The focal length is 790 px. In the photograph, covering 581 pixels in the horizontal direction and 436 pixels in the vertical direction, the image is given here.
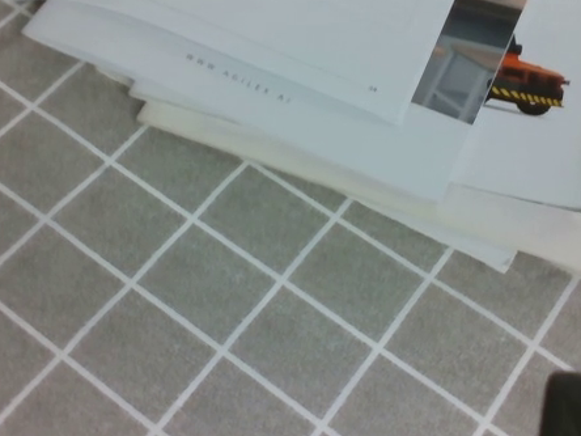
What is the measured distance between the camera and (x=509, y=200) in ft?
1.140

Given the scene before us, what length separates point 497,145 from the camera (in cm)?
36.0

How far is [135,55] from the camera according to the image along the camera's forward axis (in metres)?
0.365

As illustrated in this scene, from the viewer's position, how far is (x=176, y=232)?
0.337 meters

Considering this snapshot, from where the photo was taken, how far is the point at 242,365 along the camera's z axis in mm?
311

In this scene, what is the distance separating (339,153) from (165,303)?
101mm

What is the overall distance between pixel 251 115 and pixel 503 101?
0.118 metres

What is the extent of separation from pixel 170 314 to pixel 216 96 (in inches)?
4.09

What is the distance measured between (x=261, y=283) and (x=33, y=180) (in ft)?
0.361

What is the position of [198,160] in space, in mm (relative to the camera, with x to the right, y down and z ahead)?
(-41, -26, 355)

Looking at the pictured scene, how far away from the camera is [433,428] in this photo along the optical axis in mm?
304

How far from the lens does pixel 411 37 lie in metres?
0.384

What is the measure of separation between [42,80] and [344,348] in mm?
188

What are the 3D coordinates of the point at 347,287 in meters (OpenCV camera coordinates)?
(0.024, 0.029, 0.330)

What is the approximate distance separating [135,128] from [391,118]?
0.384 feet

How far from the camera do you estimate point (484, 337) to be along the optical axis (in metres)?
0.323

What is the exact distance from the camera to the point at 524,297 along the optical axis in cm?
33.2

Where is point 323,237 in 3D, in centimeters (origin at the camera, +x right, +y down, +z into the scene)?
(1.4, 0.8, 34.0)
